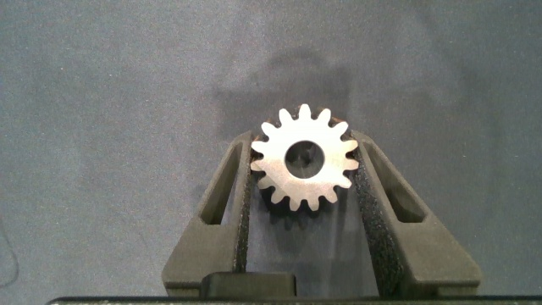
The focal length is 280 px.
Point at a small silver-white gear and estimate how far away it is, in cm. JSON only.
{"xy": [301, 130], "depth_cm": 10.9}
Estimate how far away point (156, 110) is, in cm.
12.8
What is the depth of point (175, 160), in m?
0.133
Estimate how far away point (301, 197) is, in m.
0.111
